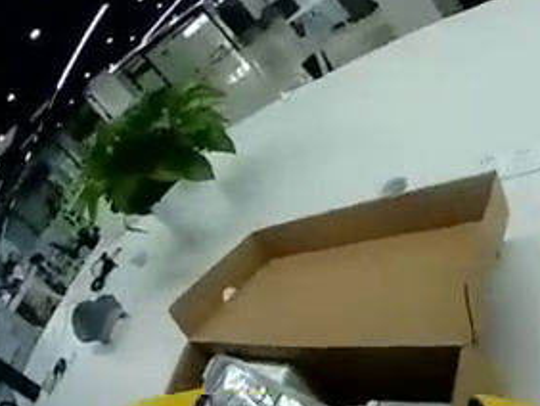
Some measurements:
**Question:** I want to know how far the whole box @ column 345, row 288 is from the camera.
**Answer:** 32.4 cm

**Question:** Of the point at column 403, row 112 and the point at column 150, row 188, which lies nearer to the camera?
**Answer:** the point at column 403, row 112

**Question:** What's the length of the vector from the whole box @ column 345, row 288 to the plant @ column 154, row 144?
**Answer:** 50.9 cm

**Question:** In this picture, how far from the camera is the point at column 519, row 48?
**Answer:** 51.7 cm

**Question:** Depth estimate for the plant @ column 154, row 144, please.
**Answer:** 71.4 cm

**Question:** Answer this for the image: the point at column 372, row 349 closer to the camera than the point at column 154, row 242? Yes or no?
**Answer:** yes

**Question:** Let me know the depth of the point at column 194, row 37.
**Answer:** 599.4 cm

